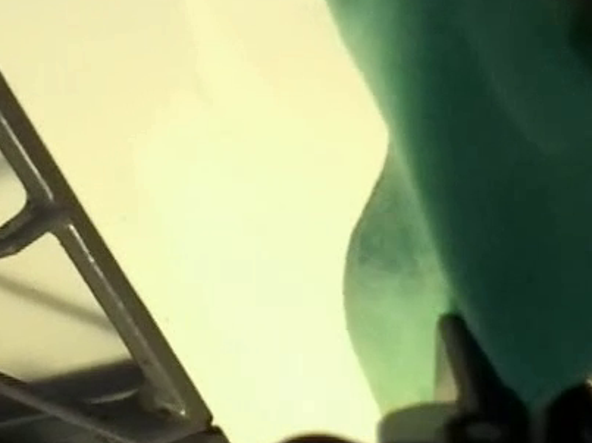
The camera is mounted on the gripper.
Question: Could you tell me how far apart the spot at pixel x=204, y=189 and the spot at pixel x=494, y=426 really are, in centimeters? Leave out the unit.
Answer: 27.3

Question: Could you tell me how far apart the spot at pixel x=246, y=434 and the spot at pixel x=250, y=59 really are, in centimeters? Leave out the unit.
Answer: 17.8

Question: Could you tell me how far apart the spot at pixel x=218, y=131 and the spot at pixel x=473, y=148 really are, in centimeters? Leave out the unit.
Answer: 23.7

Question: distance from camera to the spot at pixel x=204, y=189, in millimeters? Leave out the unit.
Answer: 392

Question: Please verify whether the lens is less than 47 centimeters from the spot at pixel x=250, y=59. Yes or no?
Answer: yes

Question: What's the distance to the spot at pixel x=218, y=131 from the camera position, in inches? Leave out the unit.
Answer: 14.8

